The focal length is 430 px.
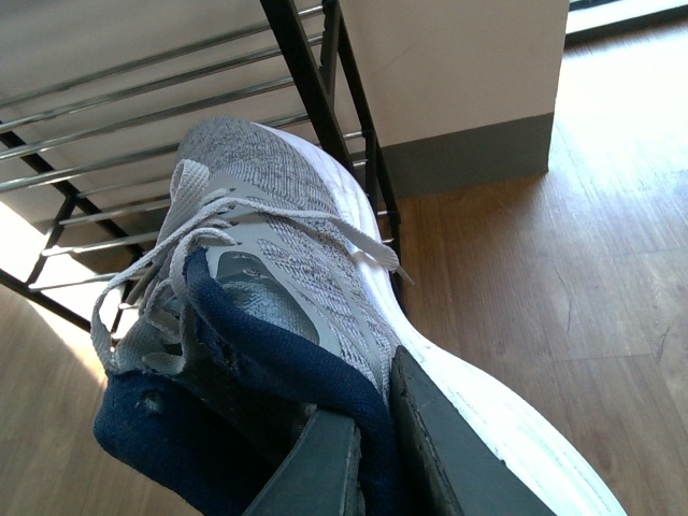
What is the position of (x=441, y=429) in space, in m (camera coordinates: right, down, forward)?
(0.016, 0.027, 0.070)

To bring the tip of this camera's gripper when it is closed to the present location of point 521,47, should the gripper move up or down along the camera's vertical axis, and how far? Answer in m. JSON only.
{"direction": "up", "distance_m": 0.278}

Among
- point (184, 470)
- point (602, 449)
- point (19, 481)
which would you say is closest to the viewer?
point (184, 470)

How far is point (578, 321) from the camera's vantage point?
55.2cm

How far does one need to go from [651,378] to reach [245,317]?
0.58m

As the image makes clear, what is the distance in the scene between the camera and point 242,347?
7.3 cm

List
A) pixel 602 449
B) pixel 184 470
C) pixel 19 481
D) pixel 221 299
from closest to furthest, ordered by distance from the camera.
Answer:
pixel 221 299
pixel 184 470
pixel 602 449
pixel 19 481

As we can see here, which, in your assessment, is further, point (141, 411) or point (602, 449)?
point (602, 449)

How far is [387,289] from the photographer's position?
0.482ft

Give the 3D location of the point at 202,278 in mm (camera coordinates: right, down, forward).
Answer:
(-27, 3, 82)

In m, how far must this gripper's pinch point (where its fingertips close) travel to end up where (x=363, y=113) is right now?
0.44

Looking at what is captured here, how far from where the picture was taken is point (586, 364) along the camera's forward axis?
1.707ft

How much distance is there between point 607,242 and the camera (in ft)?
1.98

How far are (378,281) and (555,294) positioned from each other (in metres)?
0.52

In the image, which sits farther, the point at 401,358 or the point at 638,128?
the point at 638,128

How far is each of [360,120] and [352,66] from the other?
0.238 ft

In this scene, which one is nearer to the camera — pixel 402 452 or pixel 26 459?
pixel 402 452

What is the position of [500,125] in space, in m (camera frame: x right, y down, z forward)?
(0.226, -0.200, 0.617)

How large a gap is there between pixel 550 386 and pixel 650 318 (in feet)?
0.52

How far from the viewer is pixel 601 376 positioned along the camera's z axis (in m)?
0.51

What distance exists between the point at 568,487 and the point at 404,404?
6.0 centimetres

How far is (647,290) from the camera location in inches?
21.74

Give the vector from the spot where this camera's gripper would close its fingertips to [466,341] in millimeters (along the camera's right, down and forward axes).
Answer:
(155, 82, 473)

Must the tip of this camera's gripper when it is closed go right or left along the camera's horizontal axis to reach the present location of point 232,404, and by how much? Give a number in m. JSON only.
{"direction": "left", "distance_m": 0.034}

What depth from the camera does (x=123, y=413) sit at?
95 mm

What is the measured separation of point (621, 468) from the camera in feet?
1.49

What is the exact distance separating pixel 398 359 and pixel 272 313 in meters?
0.03
